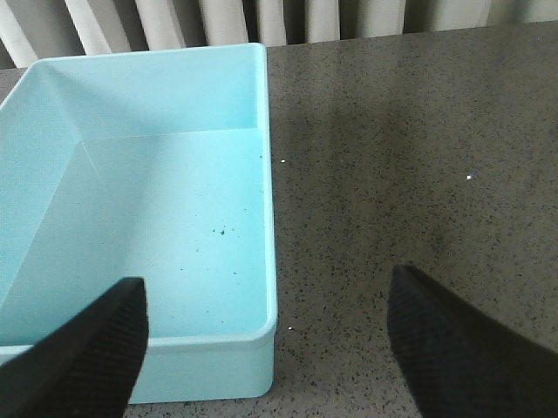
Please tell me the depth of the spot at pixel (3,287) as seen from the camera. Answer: about 35.5 cm
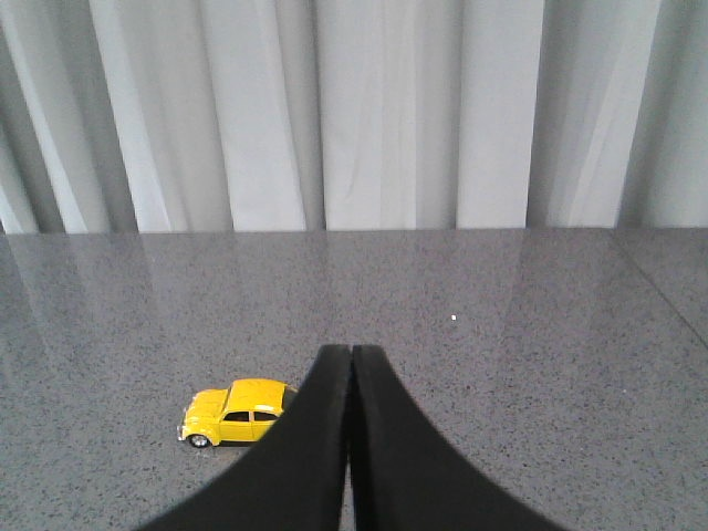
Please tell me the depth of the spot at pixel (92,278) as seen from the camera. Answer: about 67.1 cm
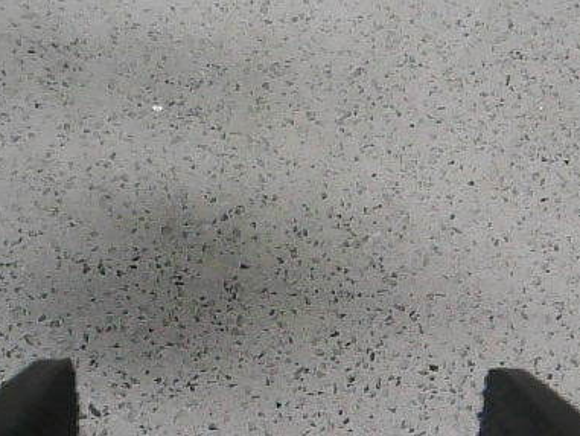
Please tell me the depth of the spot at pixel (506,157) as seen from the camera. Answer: about 30.1 cm
